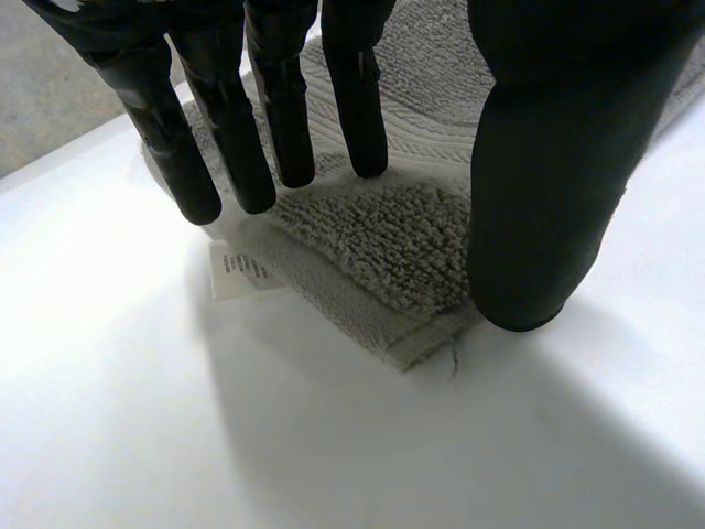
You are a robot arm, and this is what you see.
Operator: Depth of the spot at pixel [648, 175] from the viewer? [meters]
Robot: around 0.367 meters
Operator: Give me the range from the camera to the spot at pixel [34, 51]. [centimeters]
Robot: around 53.7 centimeters
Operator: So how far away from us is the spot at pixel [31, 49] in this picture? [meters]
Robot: around 0.535 meters
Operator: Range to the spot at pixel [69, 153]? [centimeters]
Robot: around 56.6 centimeters
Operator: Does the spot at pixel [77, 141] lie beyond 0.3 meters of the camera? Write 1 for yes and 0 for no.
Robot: 1
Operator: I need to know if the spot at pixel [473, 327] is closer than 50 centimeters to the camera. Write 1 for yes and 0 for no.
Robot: 1
